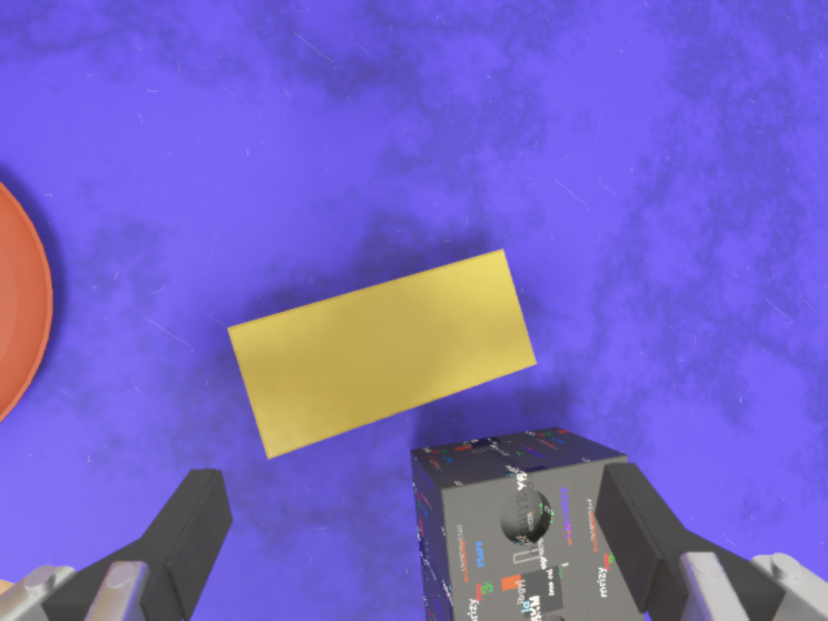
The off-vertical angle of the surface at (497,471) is 1°.
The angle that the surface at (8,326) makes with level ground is 1°.
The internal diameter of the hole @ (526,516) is 2 cm.
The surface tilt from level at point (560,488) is 0°.
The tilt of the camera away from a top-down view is 13°.
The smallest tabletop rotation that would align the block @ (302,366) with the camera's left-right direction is 17°.
